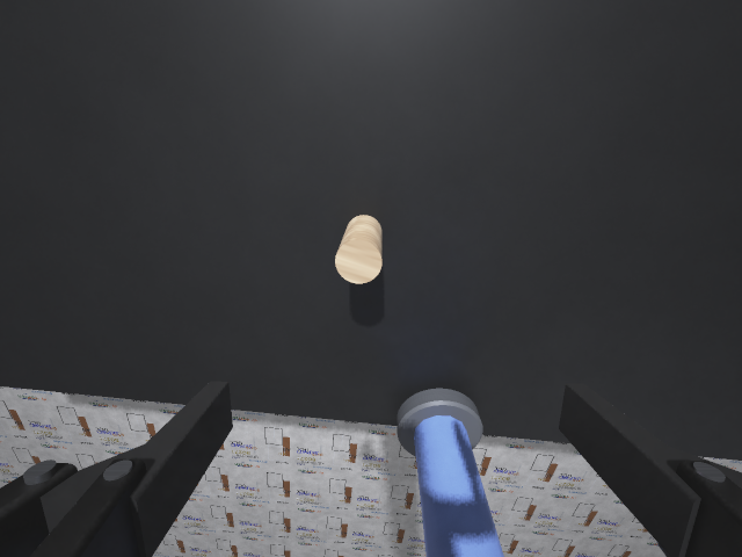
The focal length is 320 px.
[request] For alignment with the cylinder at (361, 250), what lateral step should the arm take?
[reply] 14 millimetres left
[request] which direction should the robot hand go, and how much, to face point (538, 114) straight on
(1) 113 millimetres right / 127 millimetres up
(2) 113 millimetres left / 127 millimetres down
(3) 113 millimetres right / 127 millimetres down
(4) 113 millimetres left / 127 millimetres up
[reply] (1) 113 millimetres right / 127 millimetres up
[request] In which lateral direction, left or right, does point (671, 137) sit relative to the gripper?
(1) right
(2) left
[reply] (1) right
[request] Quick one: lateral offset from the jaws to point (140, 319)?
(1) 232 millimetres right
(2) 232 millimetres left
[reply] (2) 232 millimetres left
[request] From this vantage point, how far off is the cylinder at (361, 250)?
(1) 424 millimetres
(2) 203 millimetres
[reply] (2) 203 millimetres
